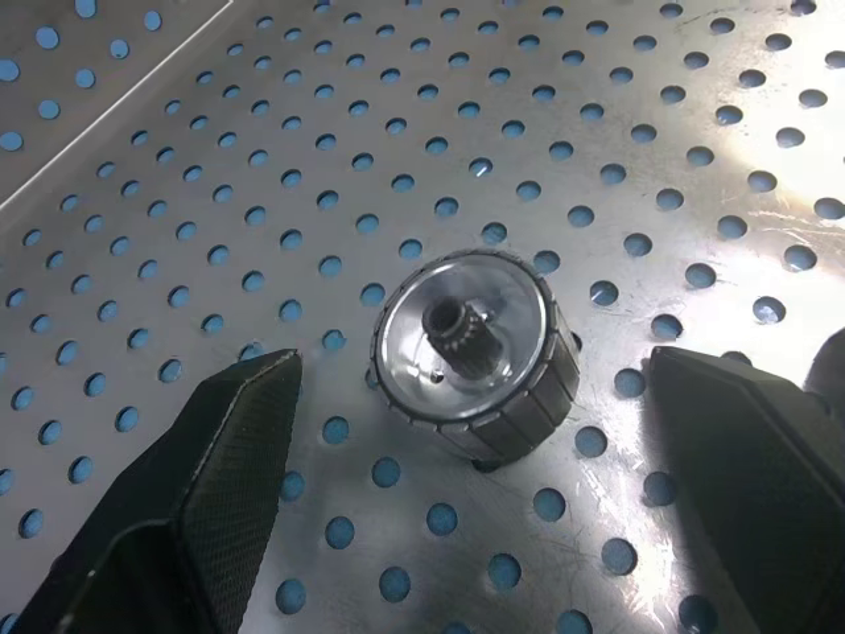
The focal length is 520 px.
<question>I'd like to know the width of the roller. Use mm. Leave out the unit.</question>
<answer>33</answer>
